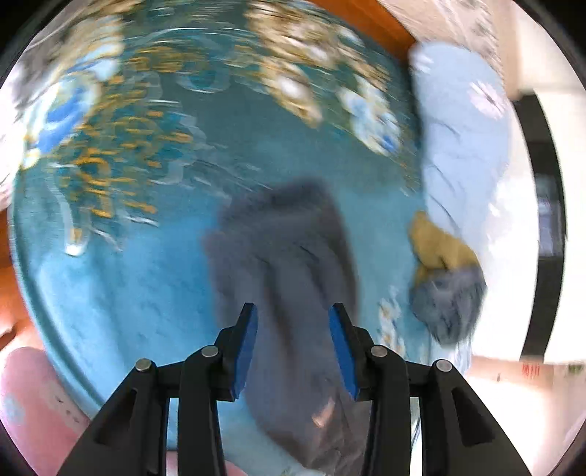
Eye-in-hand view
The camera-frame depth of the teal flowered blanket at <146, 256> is 15 cm.
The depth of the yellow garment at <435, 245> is 42 cm.
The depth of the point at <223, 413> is 19 cm.
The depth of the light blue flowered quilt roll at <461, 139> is 42 cm.
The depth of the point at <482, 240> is 53 cm.
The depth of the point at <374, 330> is 36 cm.
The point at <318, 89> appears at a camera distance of 27 cm.
